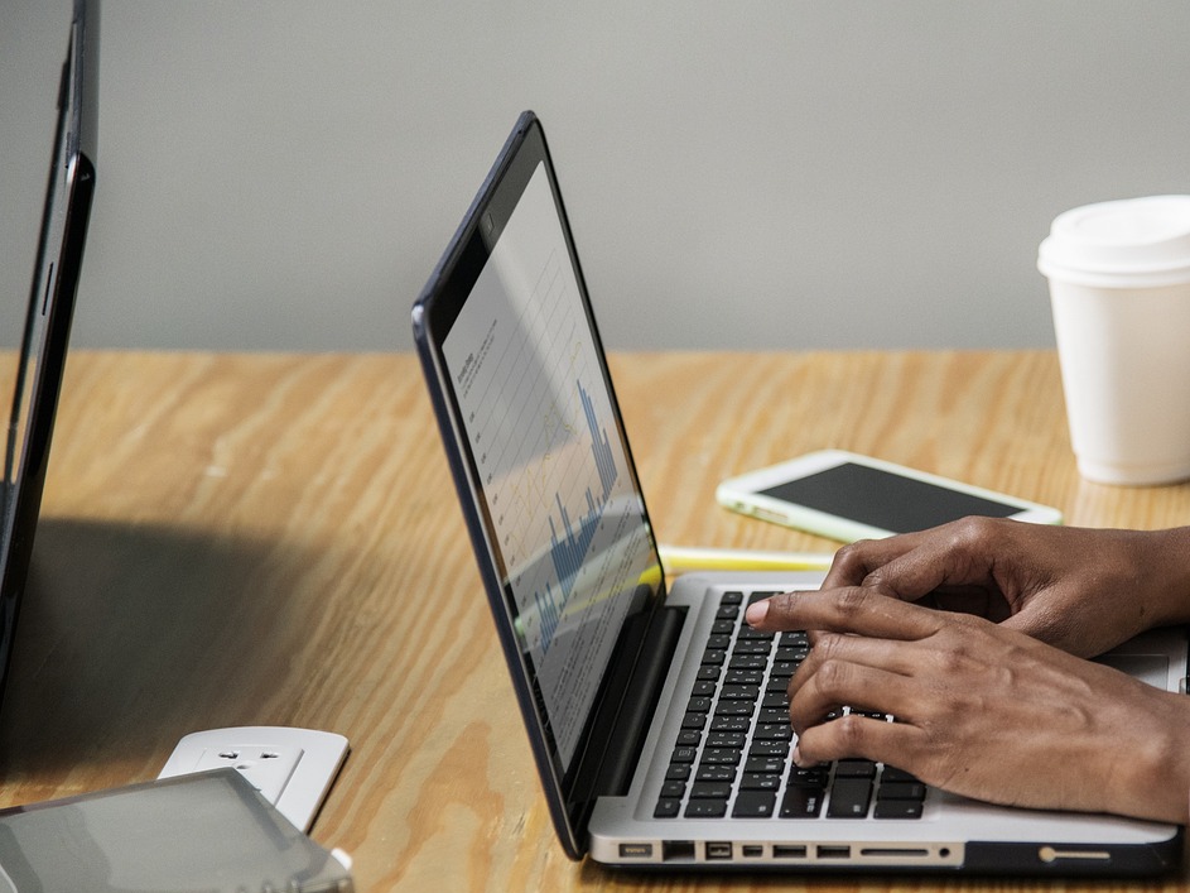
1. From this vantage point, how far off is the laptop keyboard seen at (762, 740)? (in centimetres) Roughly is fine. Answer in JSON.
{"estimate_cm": 89}
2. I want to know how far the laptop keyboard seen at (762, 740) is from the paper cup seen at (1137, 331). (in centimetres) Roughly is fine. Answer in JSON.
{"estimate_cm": 31}
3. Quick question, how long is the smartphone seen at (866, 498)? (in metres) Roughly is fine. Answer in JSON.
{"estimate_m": 0.15}
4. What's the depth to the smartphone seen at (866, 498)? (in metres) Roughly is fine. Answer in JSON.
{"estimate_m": 1.12}
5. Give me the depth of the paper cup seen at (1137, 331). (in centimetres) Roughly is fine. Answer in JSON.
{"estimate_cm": 111}
